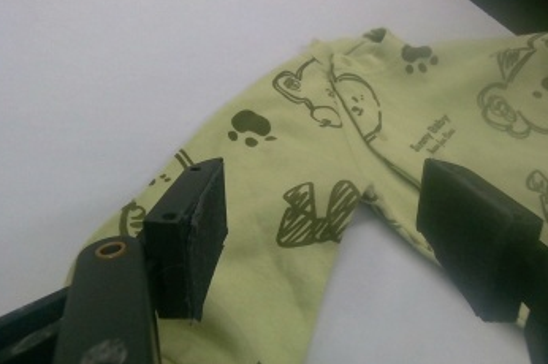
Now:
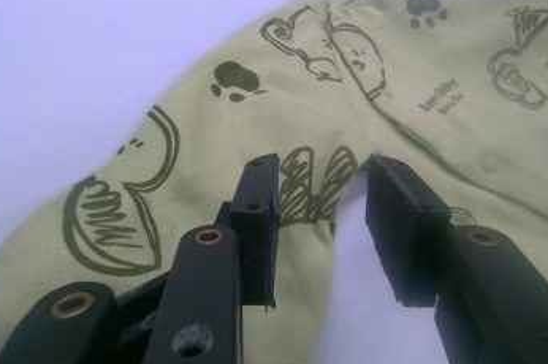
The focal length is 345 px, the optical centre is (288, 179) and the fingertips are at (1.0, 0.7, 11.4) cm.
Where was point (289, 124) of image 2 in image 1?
[294, 165]
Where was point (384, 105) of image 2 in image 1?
[379, 147]
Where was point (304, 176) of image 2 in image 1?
[306, 204]
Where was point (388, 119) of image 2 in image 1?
[383, 160]
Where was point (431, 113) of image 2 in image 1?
[421, 153]
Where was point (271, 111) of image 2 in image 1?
[279, 155]
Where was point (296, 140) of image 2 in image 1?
[300, 178]
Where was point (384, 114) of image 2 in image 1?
[378, 155]
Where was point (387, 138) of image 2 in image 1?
[380, 177]
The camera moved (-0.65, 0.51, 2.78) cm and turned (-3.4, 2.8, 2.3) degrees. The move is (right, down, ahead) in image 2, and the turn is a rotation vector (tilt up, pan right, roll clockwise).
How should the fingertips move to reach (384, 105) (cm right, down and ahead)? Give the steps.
Match in image 1: (379, 147)
Lens distortion: small
Without the rotation = (379, 147) rotated by (3.4, -2.8, -2.3) degrees = (360, 123)
Shift in x = 360 − 384 = -24 px
Pixels from centre = 360 − 288 = 72 px
Depth = (focal length × move right − pixels from centre × move ahead) / shift = (345 × (-0.65) − 72 × 2.78) / (-24) = (-224.25 − 200.16) / (-24) = -424.41 / (-24) = 17.7 cm
Right of the camera = (x − centre x) × depth / focal length = (384 − 288) × 17.7 / 345 = 4.9 cm
Down from the camera = (y − centre y) × depth / focal length = (105 − 179) × 17.7 / 345 = -3.8 cm
Offset = (right, down, depth) − fingertips = (4.9, -3.8, 17.7) − (1.0, 0.7, 11.4) = (3.9, -4.5, 6.3) cm
Would the fingertips close on that exact spot? no
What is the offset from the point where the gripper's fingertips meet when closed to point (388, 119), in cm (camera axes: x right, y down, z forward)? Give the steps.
Match in image 1: (383, 160)
Lens distortion: small
Without the rotation = (383, 160) rotated by (3.4, -2.8, -2.3) degrees = (364, 136)
Shift in x = 364 − 388 = -24 px
Pixels from centre = 364 − 288 = 76 px
Depth = (focal length × move right − pixels from centre × move ahead) / shift = (345 × (-0.65) − 76 × 2.78) / (-24) = (-224.25 − 211.28) / (-24) = -435.53 / (-24) = 18.1 cm
Right of the camera = (x − centre x) × depth / focal length = (388 − 288) × 18.1 / 345 = 5.2 cm
Down from the camera = (y − centre y) × depth / focal length = (119 − 179) × 18.1 / 345 = -3.1 cm
Offset = (right, down, depth) − fingertips = (5.2, -3.1, 18.1) − (1.0, 0.7, 11.4) = (4.2, -3.8, 6.7) cm
Would the fingertips close on that exact spot? no
